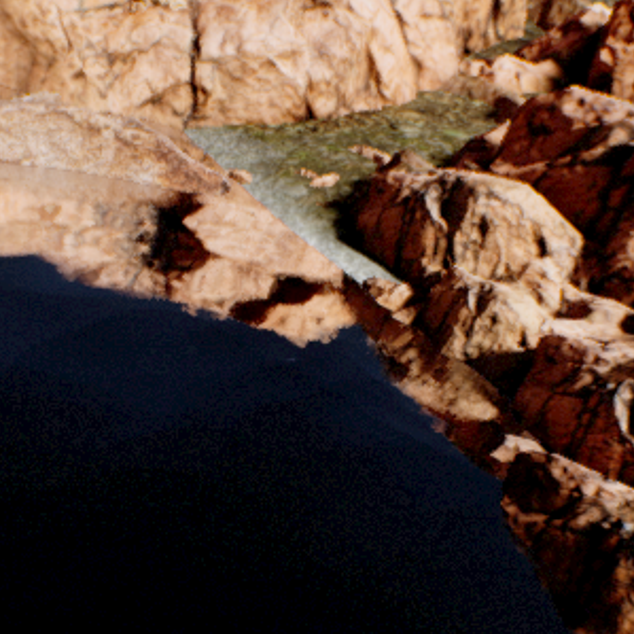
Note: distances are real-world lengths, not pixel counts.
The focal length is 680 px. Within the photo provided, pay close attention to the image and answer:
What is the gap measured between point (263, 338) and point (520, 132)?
18605mm

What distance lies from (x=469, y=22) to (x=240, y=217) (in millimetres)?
36427

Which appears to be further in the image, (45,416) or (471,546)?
(471,546)

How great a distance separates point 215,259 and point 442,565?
14.2 m

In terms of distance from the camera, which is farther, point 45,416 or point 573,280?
point 573,280

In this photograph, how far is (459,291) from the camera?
23.7m

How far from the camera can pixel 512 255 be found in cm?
2610

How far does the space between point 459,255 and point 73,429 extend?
17206mm

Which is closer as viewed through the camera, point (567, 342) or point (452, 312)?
point (567, 342)

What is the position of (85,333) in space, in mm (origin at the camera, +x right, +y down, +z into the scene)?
(-5739, 484, 16471)

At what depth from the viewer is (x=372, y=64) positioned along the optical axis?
47356mm

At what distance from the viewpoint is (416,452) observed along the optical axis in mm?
16509

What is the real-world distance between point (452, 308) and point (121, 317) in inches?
438

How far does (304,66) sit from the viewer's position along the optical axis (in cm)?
4303

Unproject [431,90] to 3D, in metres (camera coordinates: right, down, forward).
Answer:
(7.68, -15.21, 52.08)

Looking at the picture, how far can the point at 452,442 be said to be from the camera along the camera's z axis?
17605mm

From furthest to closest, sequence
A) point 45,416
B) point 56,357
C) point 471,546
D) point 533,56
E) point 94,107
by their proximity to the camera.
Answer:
point 533,56 > point 94,107 > point 56,357 > point 471,546 > point 45,416

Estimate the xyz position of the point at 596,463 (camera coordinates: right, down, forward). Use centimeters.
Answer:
(706, 385, 1767)

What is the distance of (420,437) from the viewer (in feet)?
56.6

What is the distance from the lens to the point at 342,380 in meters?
18.7

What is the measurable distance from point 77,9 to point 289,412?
124 ft

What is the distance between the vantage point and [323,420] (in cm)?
1643

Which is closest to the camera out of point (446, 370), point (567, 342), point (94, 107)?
point (567, 342)
